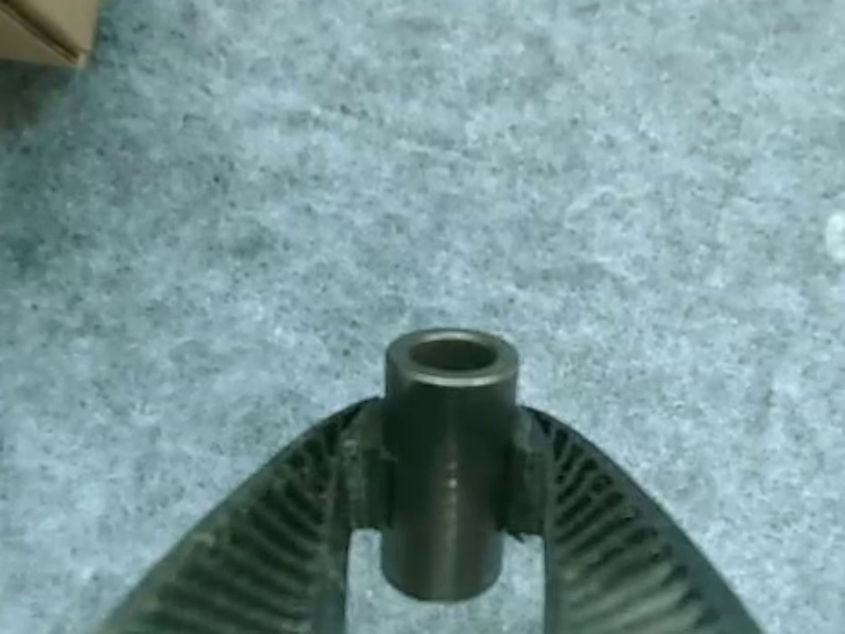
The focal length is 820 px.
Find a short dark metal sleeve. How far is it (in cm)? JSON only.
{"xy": [448, 405], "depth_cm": 10.8}
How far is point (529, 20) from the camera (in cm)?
16.0
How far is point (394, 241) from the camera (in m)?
0.16
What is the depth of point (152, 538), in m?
0.15
